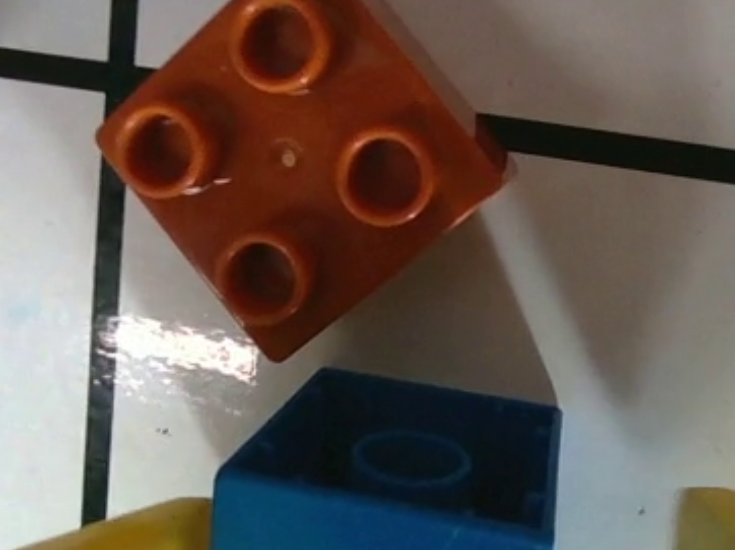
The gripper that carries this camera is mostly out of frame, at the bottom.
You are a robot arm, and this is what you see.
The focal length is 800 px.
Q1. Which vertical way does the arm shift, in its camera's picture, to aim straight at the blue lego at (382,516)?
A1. up

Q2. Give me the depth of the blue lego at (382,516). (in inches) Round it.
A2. ~3 inches

